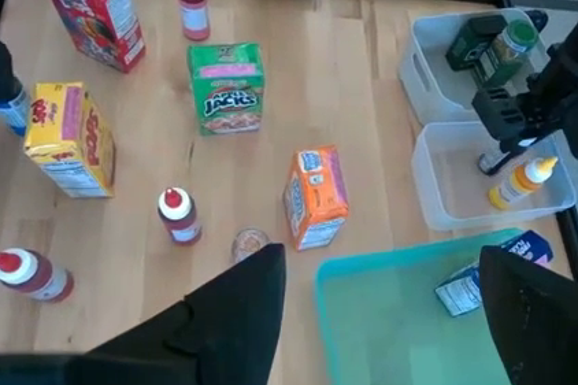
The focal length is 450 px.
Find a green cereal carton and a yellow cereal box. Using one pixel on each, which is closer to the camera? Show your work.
Green cereal carton: at (228, 87), depth ≈ 46.2 cm
Yellow cereal box: at (71, 137), depth ≈ 38.6 cm
Comparison: 38.6 < 46.2
Closer to the camera: yellow cereal box
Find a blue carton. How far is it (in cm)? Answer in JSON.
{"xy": [463, 291], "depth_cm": 46.2}
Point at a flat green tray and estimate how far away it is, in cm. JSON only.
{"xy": [375, 343], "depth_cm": 49.4}
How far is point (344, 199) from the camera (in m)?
0.418
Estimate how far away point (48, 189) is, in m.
0.482
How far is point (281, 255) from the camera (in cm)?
10.2
